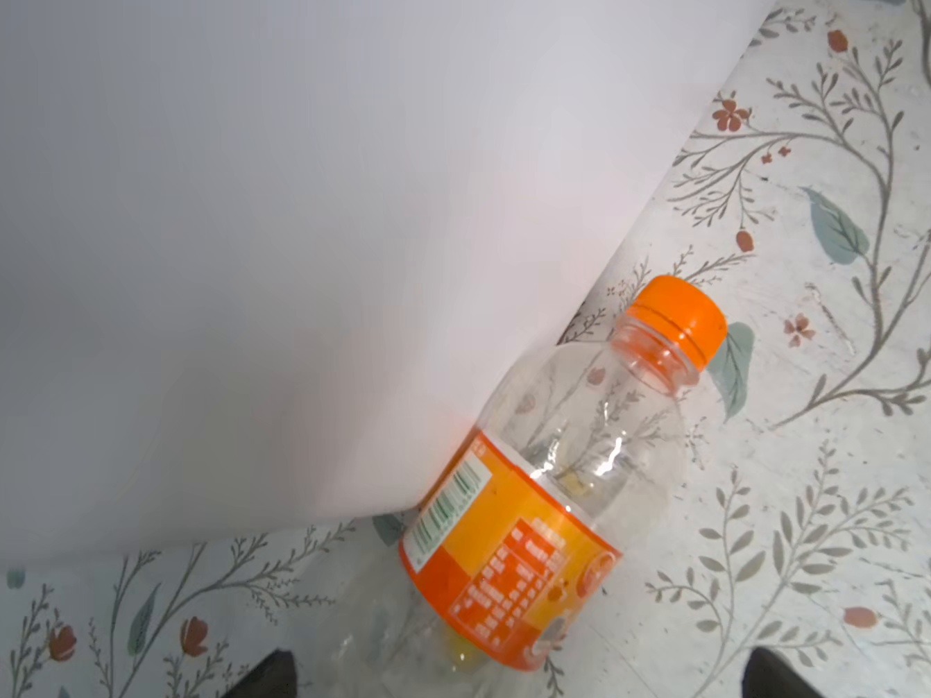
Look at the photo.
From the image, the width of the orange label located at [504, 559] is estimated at 5.2 cm.
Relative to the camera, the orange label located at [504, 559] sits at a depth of 12.2 cm.
